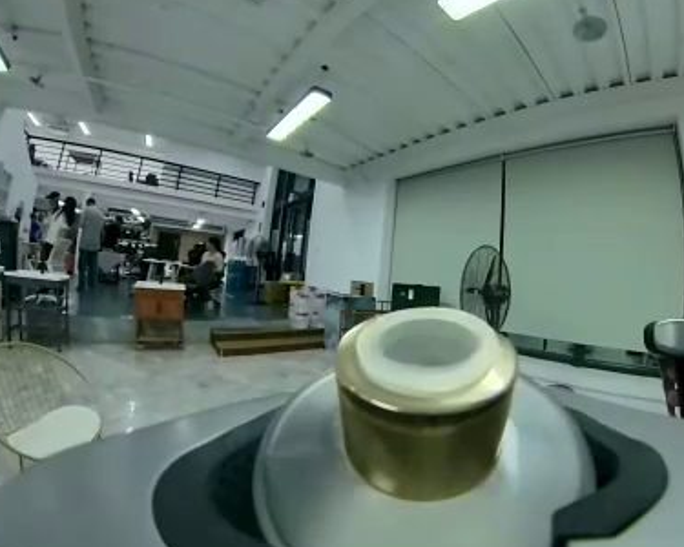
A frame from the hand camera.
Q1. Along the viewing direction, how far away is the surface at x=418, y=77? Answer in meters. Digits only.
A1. 2.08

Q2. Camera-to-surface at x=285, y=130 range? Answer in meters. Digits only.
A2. 2.85

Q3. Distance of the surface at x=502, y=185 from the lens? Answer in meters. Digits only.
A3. 2.66

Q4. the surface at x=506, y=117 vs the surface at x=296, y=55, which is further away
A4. surface at x=506, y=117

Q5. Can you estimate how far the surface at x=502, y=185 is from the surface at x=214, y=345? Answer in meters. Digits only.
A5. 4.19

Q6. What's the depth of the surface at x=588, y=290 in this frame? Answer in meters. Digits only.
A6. 1.90

